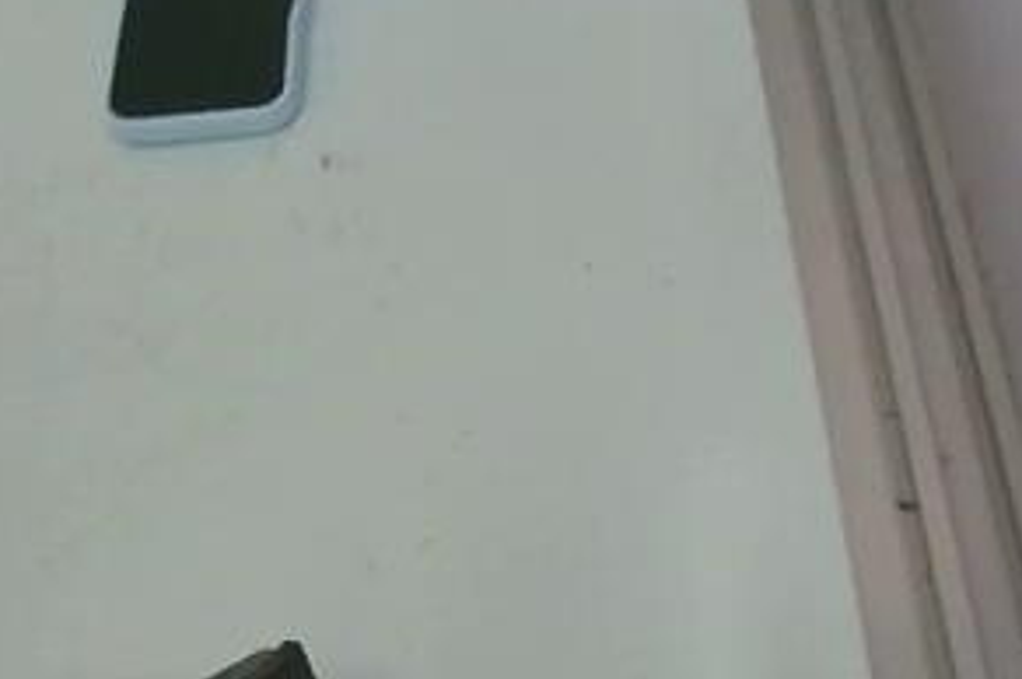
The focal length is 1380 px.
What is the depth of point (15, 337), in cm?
48.3
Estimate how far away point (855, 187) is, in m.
0.52
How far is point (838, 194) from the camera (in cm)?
52.3
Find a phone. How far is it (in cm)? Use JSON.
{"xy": [208, 57], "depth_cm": 53.6}
